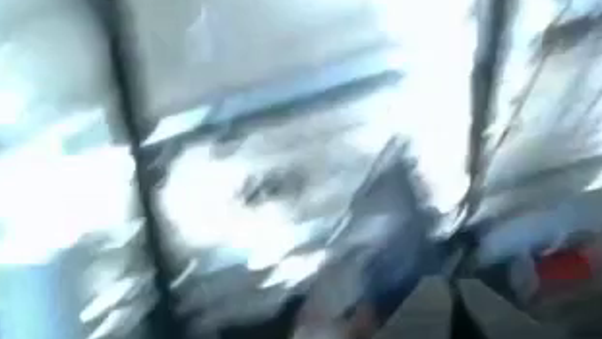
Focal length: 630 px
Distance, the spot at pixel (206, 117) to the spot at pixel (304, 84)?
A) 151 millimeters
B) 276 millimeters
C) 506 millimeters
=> C
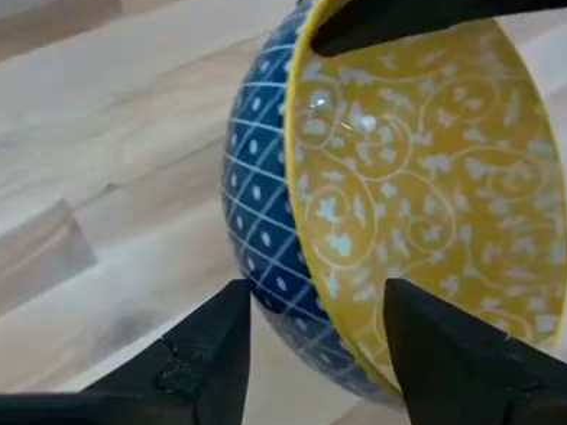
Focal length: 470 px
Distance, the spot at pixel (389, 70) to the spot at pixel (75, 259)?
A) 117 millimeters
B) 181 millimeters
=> B
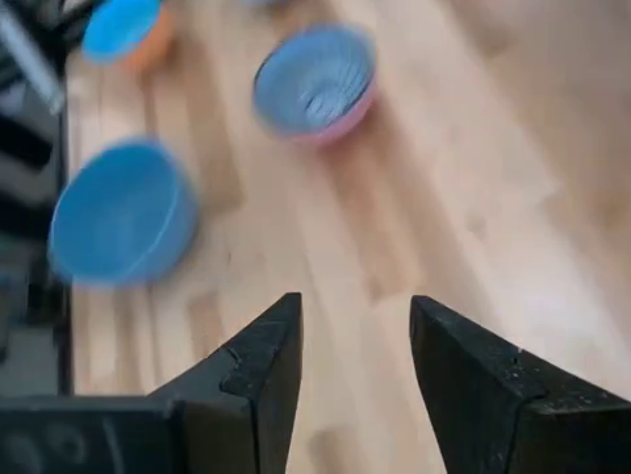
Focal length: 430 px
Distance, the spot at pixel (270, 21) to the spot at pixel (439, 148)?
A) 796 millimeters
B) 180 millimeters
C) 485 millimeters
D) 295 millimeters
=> D
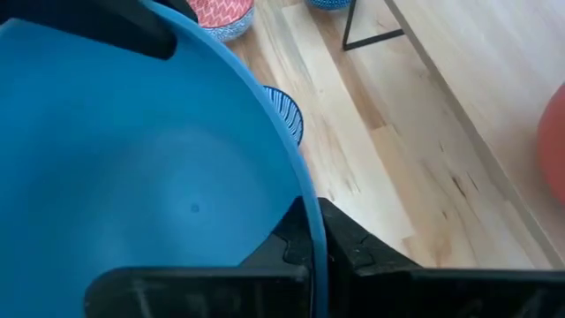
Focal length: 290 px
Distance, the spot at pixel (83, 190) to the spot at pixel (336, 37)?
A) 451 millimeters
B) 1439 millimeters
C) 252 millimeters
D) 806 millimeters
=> A
